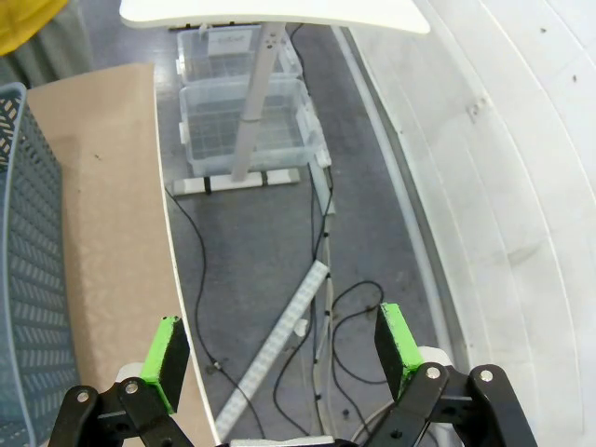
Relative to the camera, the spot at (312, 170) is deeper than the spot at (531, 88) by 628 mm.
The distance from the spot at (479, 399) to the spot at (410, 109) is 1511 mm.
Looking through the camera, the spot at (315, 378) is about 1162 mm away.
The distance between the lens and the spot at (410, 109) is 1393 mm.
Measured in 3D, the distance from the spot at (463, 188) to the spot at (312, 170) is 623 mm.
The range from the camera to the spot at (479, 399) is 81 mm.
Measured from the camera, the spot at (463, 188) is 1179 mm away.
